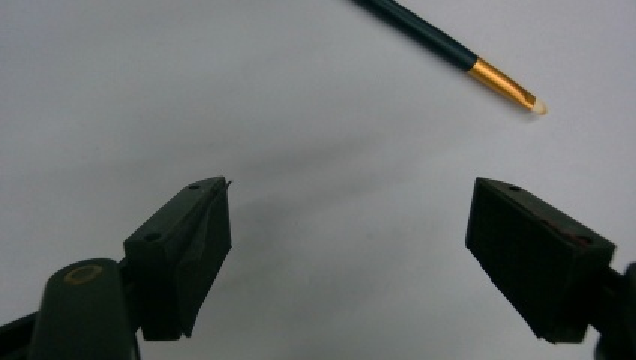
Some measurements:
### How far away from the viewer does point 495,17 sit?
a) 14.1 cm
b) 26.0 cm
a)

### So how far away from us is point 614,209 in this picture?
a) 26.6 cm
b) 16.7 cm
b)

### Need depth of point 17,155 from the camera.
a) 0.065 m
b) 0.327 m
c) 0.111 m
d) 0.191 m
c)

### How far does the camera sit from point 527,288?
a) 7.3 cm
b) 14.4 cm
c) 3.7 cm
a)

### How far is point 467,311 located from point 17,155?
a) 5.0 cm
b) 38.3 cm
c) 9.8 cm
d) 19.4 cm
d)

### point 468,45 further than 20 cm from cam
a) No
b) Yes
a)

